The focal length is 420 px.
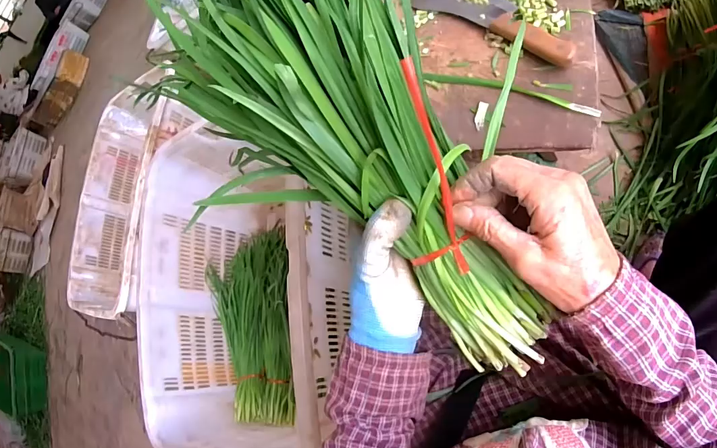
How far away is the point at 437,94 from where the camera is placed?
19.29 inches

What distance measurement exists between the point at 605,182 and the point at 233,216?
0.899 metres

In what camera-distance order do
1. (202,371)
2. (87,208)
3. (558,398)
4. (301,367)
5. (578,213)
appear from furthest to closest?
(87,208)
(202,371)
(301,367)
(558,398)
(578,213)

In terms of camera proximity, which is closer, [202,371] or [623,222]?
[623,222]

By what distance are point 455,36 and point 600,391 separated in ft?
1.503

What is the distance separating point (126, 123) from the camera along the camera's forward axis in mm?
1251

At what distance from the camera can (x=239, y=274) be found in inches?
39.51

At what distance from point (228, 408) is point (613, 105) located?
110.4 cm

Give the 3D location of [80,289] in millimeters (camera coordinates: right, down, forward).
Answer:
(-908, 185, 1100)

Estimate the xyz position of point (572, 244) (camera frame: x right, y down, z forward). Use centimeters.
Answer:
(12.2, 1.1, 21.5)

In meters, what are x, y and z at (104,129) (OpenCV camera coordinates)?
(-0.868, -0.325, 1.183)

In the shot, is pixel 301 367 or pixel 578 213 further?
pixel 301 367

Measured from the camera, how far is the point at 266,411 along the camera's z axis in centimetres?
87.3

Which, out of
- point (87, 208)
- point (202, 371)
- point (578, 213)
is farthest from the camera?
point (87, 208)

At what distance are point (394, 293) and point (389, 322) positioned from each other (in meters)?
0.024

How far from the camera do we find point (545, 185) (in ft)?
0.725

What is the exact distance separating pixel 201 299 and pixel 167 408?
275mm

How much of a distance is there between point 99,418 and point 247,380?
48.90 inches

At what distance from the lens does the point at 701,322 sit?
26.8 cm

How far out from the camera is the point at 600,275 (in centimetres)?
21.0

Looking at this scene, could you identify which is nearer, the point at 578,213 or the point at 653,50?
the point at 578,213

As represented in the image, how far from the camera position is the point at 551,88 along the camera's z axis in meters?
0.407

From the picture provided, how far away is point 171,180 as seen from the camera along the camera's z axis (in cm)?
92.1
